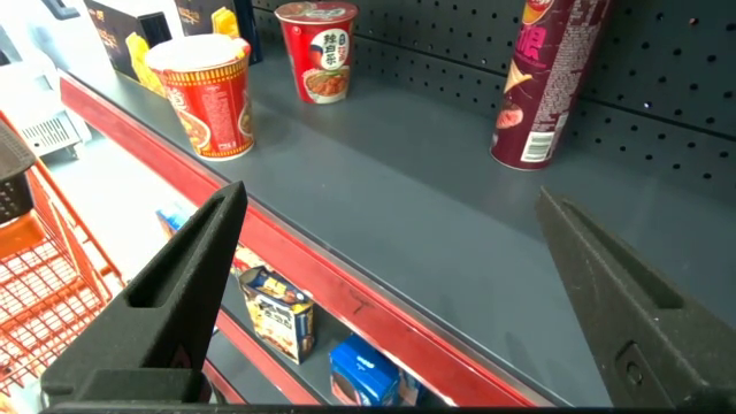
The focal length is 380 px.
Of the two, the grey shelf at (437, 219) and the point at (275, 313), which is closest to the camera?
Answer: grey shelf at (437, 219)
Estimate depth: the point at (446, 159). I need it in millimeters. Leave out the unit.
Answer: 450
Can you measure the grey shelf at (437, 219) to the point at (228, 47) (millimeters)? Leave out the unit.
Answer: 279
